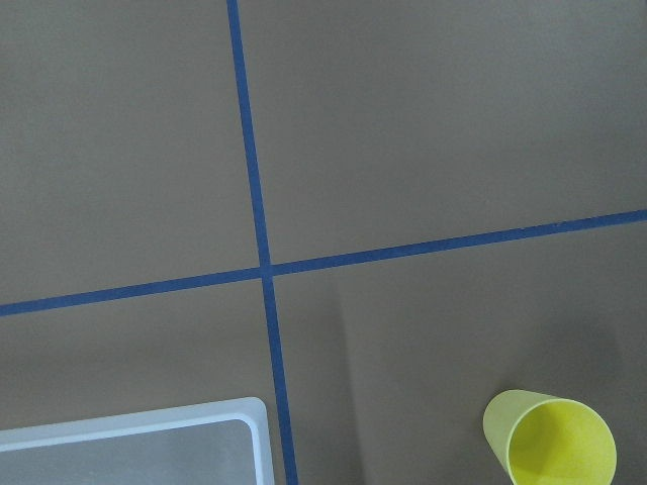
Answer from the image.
Let me know the depth of the surface at x=51, y=56. [millimetres]
=> 449 millimeters or so.
Distance of the surface at x=132, y=57 from the lens? [millimetres]
=> Estimated at 447 millimeters.
Quick one: depth of the surface at x=147, y=288? [millimetres]
=> Around 422 millimeters.
What distance is the surface at x=94, y=327 from the camera at? [millimetres]
=> 419 millimeters from the camera.
700 millimeters: is the surface at x=381, y=270 farther than that from the camera? Yes or no?
=> no
Estimate depth: the surface at x=253, y=270. [millimetres]
=> About 423 millimeters.
Length of the straight line joining the surface at x=253, y=270 and the surface at x=132, y=57? [millimetres]
=> About 235 millimeters, straight-line.
